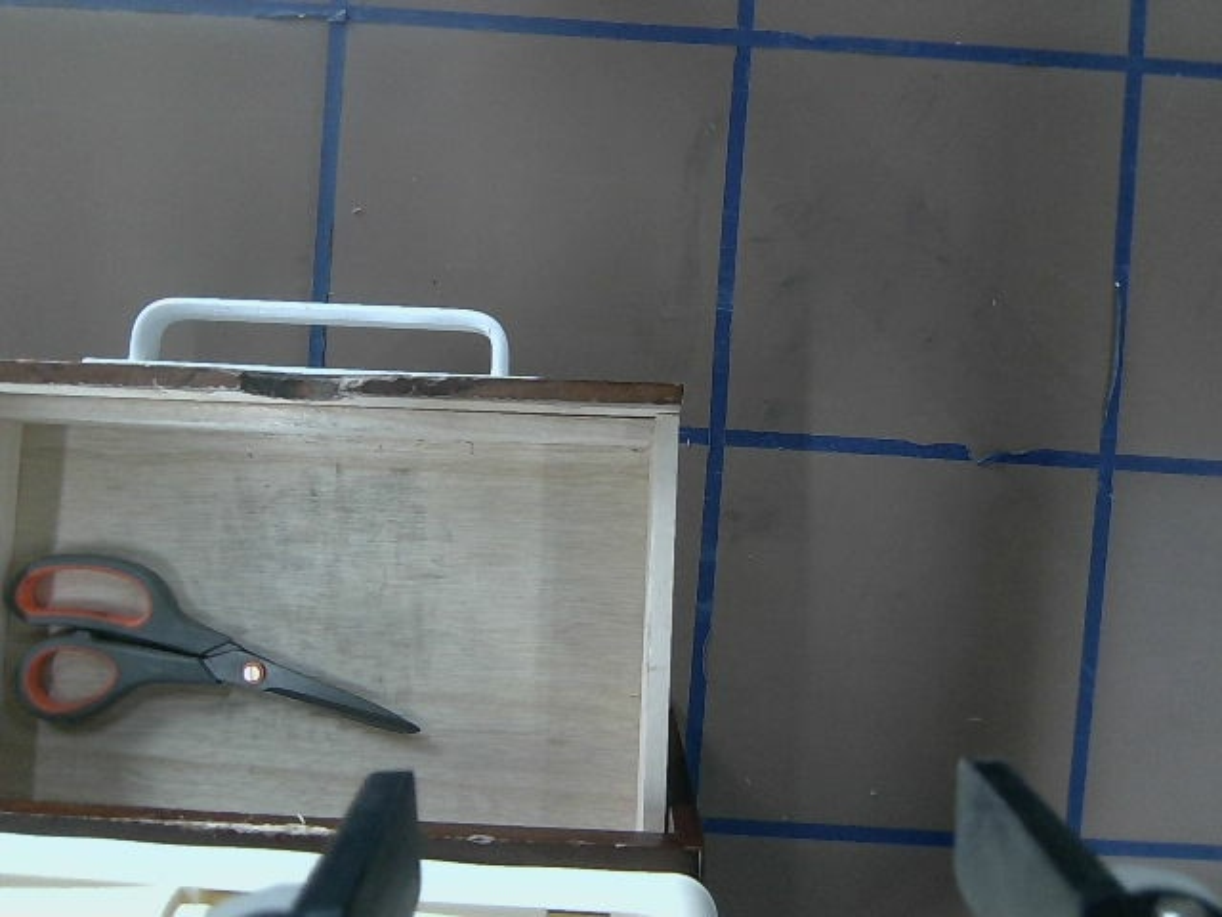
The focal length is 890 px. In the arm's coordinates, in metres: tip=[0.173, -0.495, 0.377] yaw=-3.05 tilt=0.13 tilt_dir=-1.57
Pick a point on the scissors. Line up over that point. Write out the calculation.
Scissors: pixel (134, 639)
Spot straight below the gripper: (640, 600)
Gap right in the image: about -0.232 m
Gap up in the image: about -0.012 m
Image right, in the arm's axes = (cos(yaw), sin(yaw)) = (cos(-3.05), sin(-3.05)) = (-0.996, -0.091)
Image up, in the arm's axes = (-sin(yaw), cos(yaw)) = (0.091, -0.996)
Move = gap right * image right + gap up * image up = -0.232 * (-0.996, -0.091) + (-0.012) * (0.091, -0.996) = (0.230, 0.033) m
Target = tip + move = (0.173, -0.495) + (0.230, 0.033) = (0.403, -0.462) m
Length of the move = sqrt(0.230^2 + 0.033^2) = 0.232 m
Lined up to begin with (within 0.02 m)? 0.232 >= 0.02, so no
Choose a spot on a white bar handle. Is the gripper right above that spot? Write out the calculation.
White bar handle: pixel (163, 314)
Spot straight below the gripper: (640, 600)
Gap right in the image: about -0.206 m
Gap up in the image: about 0.132 m
Image right, in the arm's axes = (cos(yaw), sin(yaw)) = (cos(-3.05), sin(-3.05)) = (-0.996, -0.091)
Image up, in the arm's axes = (-sin(yaw), cos(yaw)) = (0.091, -0.996)
Move = gap right * image right + gap up * image up = -0.206 * (-0.996, -0.091) + 0.132 * (0.091, -0.996) = (0.217, -0.113) m
Target = tip + move = (0.173, -0.495) + (0.217, -0.113) = (0.390, -0.608) m
Length of the move = sqrt(0.217^2 + (-0.113)^2) = 0.245 m
Lined up (within 0.02 m)? 0.245 >= 0.02, so no
